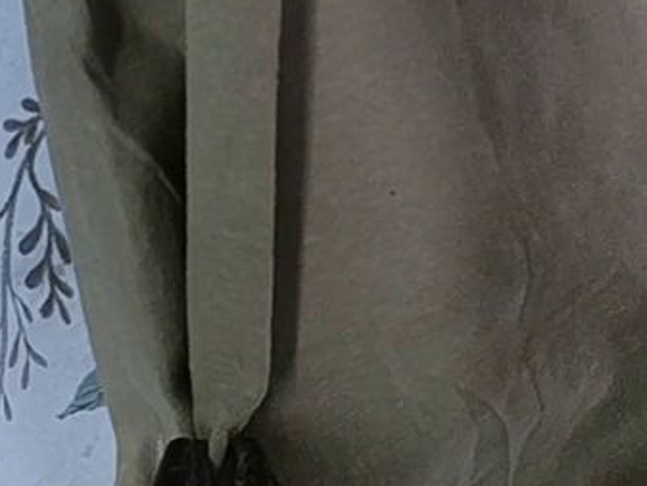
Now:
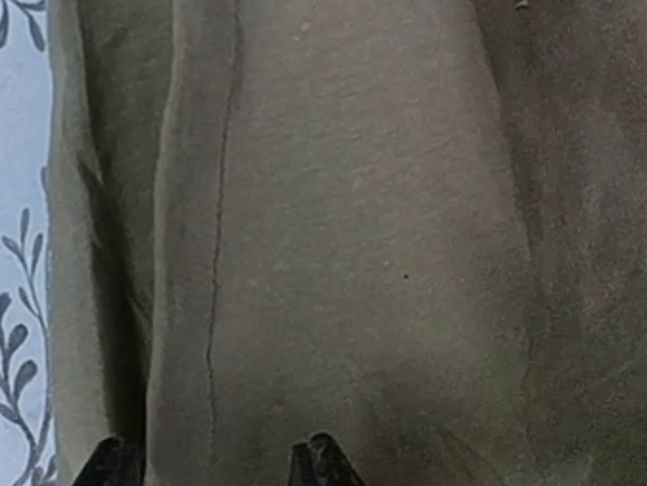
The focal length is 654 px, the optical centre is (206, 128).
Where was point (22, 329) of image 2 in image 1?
out of view
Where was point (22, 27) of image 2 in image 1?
out of view
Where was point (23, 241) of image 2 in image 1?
out of view
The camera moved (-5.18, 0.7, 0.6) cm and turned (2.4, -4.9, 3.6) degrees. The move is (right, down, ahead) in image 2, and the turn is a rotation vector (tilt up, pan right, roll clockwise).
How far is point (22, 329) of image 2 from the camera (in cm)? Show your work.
In image 1: out of view, so can't triangulate
Estimated depth ~ 12.5 cm
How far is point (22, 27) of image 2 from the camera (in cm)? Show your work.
In image 1: out of view, so can't triangulate
Estimated depth ~ 13.1 cm
